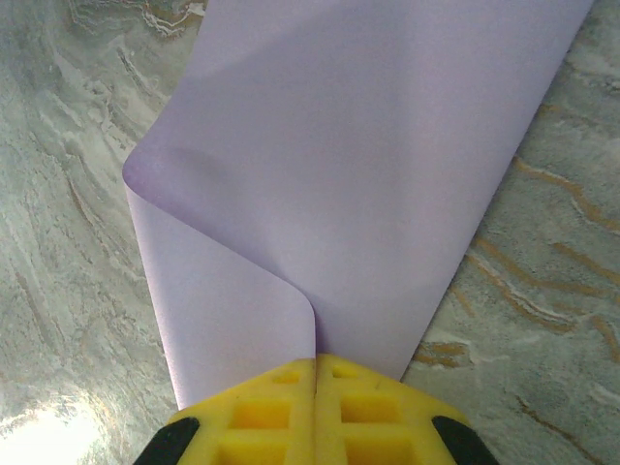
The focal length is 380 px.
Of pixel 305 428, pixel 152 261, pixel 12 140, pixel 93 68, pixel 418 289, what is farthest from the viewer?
pixel 12 140

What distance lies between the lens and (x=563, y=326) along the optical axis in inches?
2.80

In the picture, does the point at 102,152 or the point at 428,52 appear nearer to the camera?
the point at 428,52

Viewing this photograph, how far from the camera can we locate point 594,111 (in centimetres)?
6.9

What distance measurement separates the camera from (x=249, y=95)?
0.342 ft

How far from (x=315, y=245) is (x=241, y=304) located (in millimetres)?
28

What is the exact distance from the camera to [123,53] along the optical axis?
0.439 ft

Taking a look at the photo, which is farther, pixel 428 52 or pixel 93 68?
pixel 93 68

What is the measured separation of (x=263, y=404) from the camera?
71mm

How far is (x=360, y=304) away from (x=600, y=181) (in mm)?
53

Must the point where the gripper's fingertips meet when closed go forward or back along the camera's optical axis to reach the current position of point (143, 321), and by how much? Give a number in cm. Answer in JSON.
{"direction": "forward", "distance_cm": 3.7}

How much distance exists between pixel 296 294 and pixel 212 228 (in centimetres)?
3.3

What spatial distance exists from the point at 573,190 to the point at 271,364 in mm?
80

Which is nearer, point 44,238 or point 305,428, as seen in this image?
point 305,428

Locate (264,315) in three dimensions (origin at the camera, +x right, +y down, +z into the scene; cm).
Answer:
(-1.2, 2.2, 10.1)

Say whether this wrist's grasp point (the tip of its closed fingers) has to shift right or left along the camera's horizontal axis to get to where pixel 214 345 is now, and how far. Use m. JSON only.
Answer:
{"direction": "left", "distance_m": 0.029}

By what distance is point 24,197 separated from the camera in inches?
6.66

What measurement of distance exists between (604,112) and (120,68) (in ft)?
0.471

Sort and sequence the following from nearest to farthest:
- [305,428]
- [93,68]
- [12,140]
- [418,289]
[305,428] → [418,289] → [93,68] → [12,140]

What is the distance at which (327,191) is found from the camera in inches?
3.65

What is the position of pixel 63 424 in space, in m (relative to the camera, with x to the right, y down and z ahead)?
(-0.103, 0.080, 0.156)

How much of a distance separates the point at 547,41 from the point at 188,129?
0.094 metres

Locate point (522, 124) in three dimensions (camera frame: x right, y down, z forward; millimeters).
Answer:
(41, -21, 73)

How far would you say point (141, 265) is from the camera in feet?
0.428

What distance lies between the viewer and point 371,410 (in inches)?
2.83

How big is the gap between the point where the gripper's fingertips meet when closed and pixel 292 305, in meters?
0.018

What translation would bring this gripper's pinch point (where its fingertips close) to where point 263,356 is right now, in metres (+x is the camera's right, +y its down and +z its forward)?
(-0.014, -0.002, 0.009)
